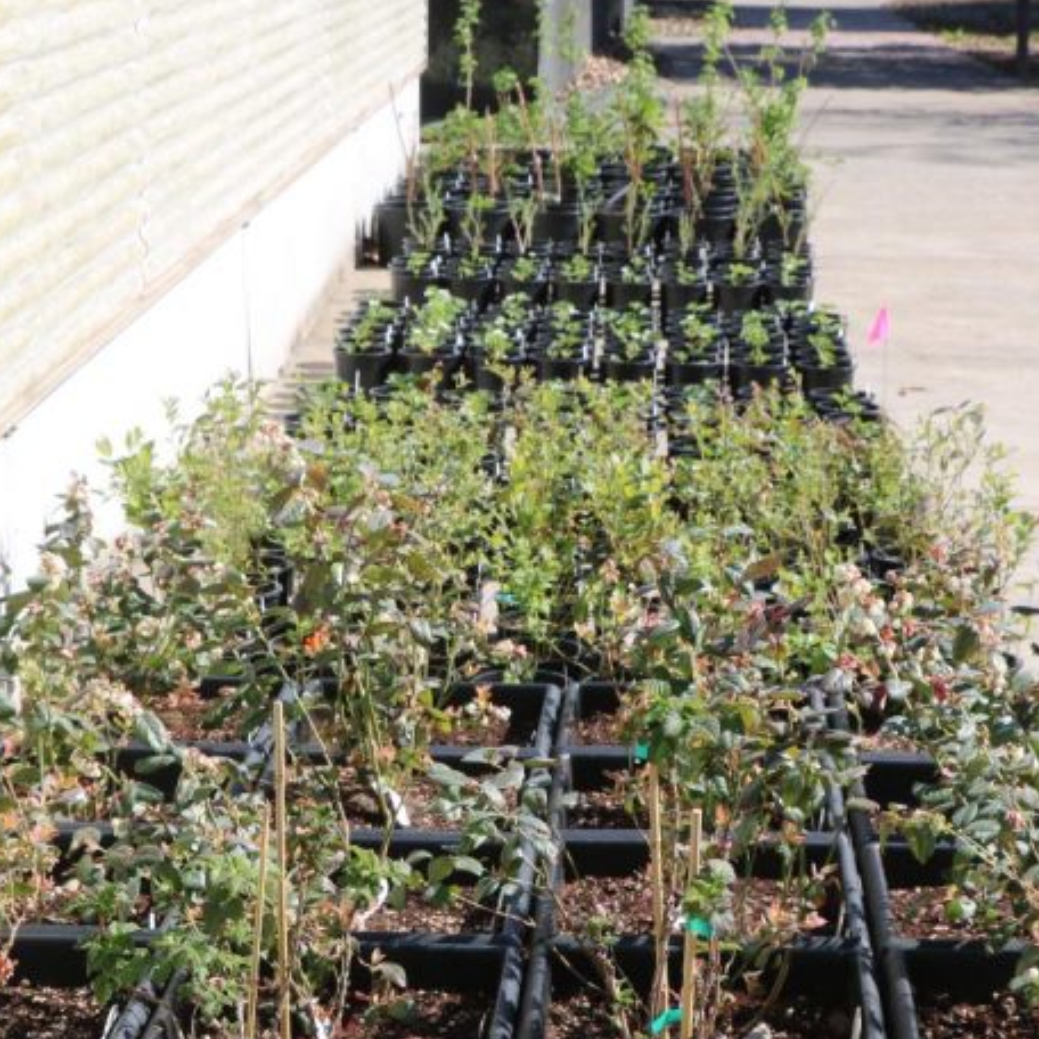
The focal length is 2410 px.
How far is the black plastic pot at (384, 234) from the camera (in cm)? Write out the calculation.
Edges: (395, 194), (376, 266)
Physical size ≈ 35.0 cm
Size in pixels = √((395 - 376)² + (266 - 194)²) = 74 px
Distance from the camera = focal length × physical size / size in pixels = 2410 × 35.0 / 74 = 1139.9 cm
